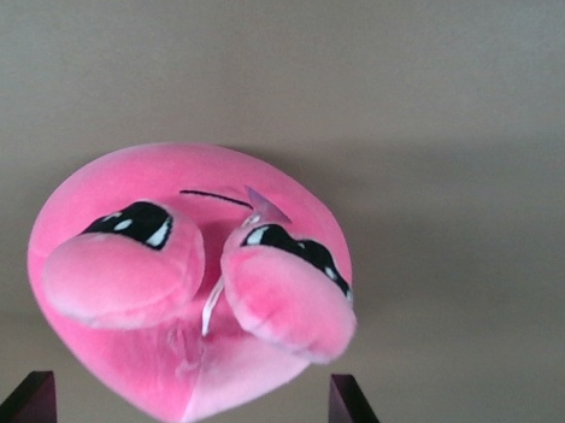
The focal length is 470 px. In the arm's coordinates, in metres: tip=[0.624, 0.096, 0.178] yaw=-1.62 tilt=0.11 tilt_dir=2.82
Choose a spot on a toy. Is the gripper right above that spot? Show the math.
Toy: at (189, 269)
Going straight down, the gripper lands at: (204, 336)
Error right in the picture: about -0.003 m
Error up in the picture: about 0.041 m
Picture right, in the arm's axes = (cos(yaw), sin(yaw)) = (cos(-1.62), sin(-1.62)) = (-0.049, -0.999)
Picture up, in the arm's axes = (-sin(yaw), cos(yaw)) = (0.999, -0.049)
Move = error right * picture right + error up * picture up = -0.003 * (-0.049, -0.999) + 0.041 * (0.999, -0.049) = (0.041, 0.001) m
Target = tip + move = (0.624, 0.096) + (0.041, 0.001) = (0.665, 0.097) m
Length of the move = sqrt(0.041^2 + 0.001^2) = 0.041 m
Lined up (within 0.02 m)? 0.041 >= 0.02, so no
